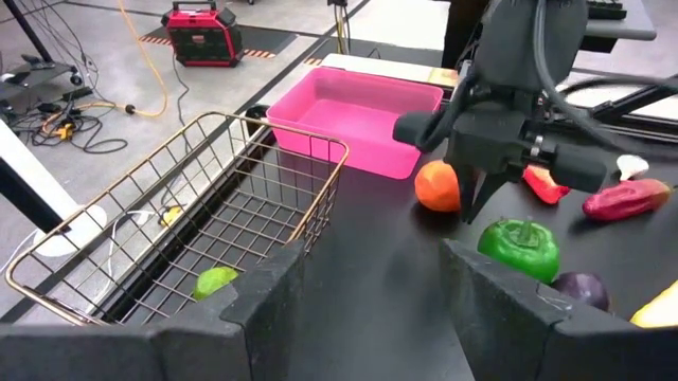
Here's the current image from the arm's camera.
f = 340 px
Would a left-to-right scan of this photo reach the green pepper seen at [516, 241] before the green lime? no
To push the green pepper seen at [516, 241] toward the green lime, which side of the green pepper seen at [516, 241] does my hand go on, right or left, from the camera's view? right
